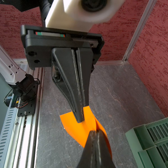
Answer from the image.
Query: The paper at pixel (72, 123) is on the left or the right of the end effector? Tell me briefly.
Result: Should be left.
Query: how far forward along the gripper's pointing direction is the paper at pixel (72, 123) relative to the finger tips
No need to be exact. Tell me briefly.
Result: 3 cm more.
